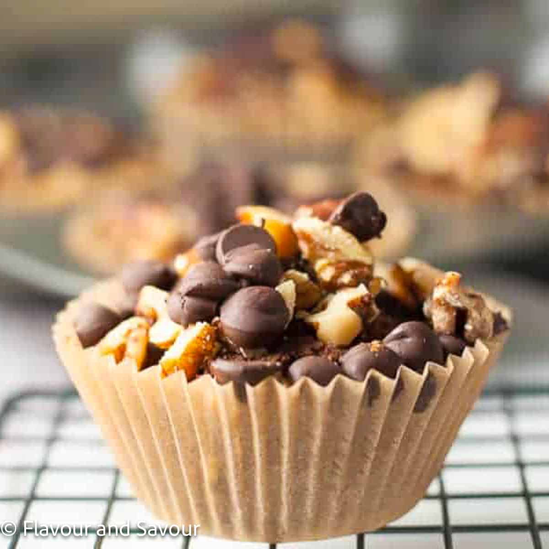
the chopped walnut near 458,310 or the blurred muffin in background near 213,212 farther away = blurred muffin in background
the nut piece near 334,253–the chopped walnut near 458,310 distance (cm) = 2.1
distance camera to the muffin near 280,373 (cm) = 25.8
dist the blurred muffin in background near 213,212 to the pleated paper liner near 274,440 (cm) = 13.6
